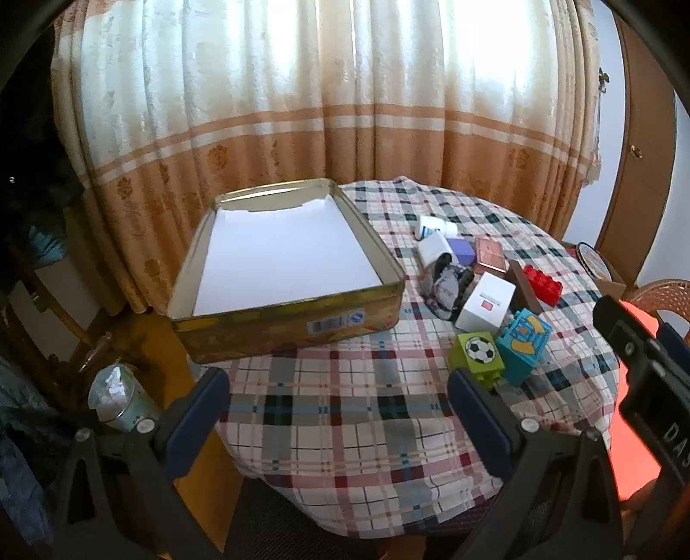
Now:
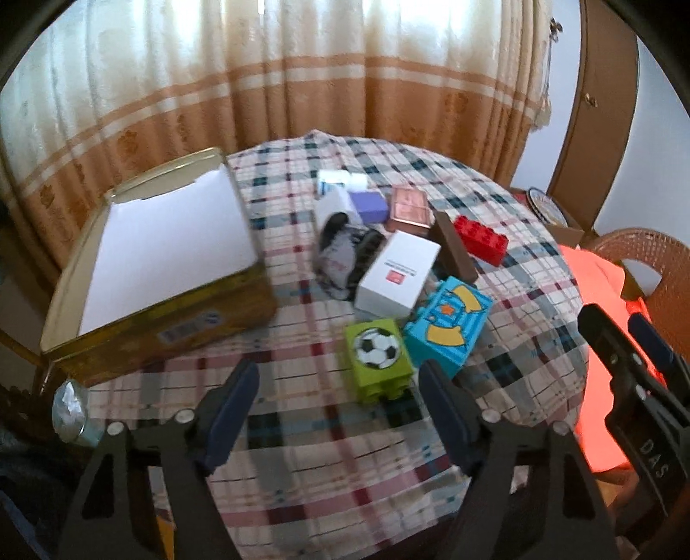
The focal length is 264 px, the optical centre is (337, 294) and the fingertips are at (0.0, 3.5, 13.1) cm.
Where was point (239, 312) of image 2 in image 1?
[377, 316]
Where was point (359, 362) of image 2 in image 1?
[470, 357]
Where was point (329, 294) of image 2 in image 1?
[435, 314]
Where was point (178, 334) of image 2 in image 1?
[324, 326]
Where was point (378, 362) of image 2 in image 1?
[482, 358]
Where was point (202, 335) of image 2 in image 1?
[341, 331]
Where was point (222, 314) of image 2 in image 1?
[365, 315]
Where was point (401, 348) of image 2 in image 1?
[495, 352]
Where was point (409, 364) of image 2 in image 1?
[501, 362]
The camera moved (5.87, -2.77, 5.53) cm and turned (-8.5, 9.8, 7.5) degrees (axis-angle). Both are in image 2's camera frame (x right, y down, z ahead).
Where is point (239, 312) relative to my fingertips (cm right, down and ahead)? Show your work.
In image 1: (377, 316)
Lens distortion: small
Corrected for the turn = (377, 316) rotated by (8.5, -9.8, -7.5) degrees = (332, 274)
Disparity in x = 332 − 239 = 93 px
Pixels from centre = 332 − 337 = -5 px
Depth = (focal length × move right − pixels from centre × move ahead) / disparity = (264 × 5.87 − (-5) × 5.53) / 93 = (1549.68 − (-27.65)) / 93 = 1577.33 / 93 = 17.0 cm
Right of the camera ≈ -6.6 cm
Down from the camera ≈ 1.3 cm
Offset = (right, down, depth) − fingertips = (-6.6, 1.3, 17.0) − (0.0, 3.5, 13.1) = (-6.6, -2.2, 3.9) cm
Between the fingers? no
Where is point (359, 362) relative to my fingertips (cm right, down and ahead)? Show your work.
In image 1: (470, 357)
Lens distortion: too large to triangulate
Estimated depth ≈ 13.8 cm
Right of the camera = (x − centre x) × depth / focal length = (359 − 337) × 13.8 / 264 = 1.2 cm
Down from the camera = (y − centre y) × depth / focal length = (362 − 294) × 13.8 / 264 = 3.6 cm
Offset = (right, down, depth) − fingertips = (1.2, 3.6, 13.8) − (0.0, 3.5, 13.1) = (1.2, 0.1, 0.7) cm
Between the fingers? maybe
